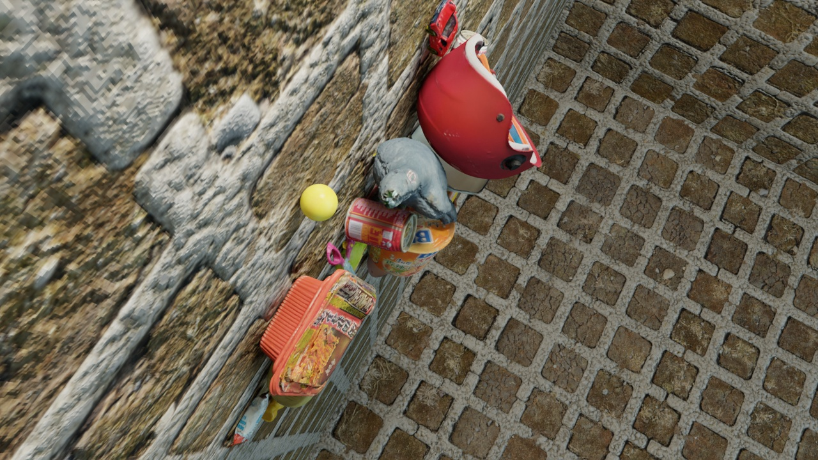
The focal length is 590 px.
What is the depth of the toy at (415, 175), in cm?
85.8
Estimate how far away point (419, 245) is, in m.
1.008
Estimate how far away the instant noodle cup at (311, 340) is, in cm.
82.6
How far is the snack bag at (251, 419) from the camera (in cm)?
93.9
